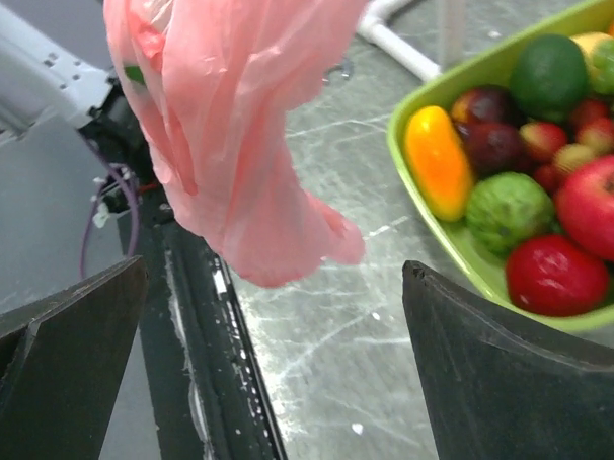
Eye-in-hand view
Does moving the tray at <486, 69> to the image centre require increasing its x-coordinate?
Answer: no
Turning the camera which way, left or right, would succeed in moving the tray at <486, 69> toward the centre of the frame?
Answer: right
